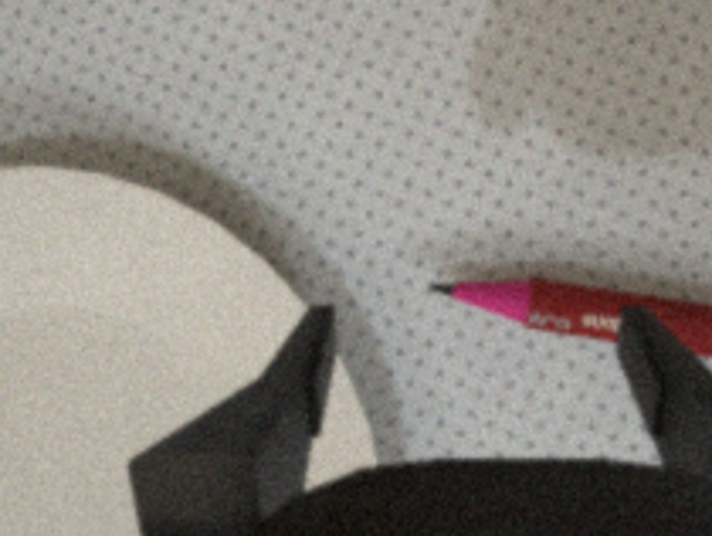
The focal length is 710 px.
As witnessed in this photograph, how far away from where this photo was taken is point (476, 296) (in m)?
0.25

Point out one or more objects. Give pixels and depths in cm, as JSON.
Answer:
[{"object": "marker", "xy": [601, 313], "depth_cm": 24.0}]

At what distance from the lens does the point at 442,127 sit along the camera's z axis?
0.26 metres

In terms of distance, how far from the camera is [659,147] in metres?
0.24

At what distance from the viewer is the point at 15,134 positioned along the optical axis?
288 millimetres
